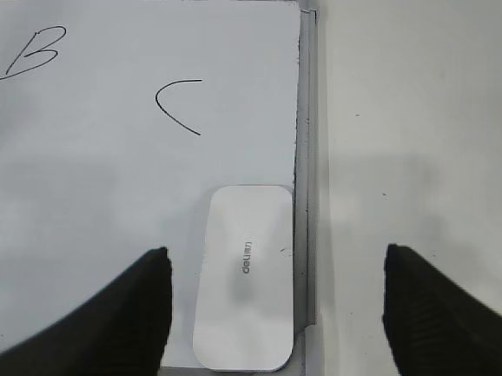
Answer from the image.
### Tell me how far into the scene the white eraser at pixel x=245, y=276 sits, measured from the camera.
The camera is 272 millimetres from the white eraser at pixel x=245, y=276.

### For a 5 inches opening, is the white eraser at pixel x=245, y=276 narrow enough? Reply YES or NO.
YES

